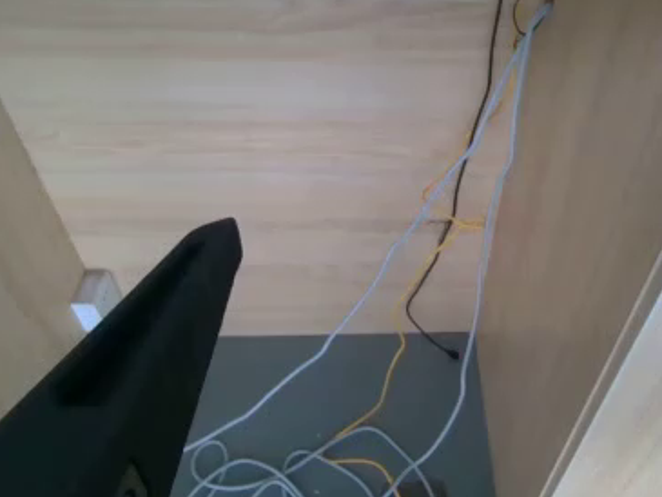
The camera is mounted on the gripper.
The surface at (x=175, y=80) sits 90cm from the camera.
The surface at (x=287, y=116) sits 92cm from the camera.
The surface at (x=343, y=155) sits 96cm from the camera.
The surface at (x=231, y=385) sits 122cm from the camera.
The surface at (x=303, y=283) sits 118cm from the camera.
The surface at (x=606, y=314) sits 53cm from the camera.
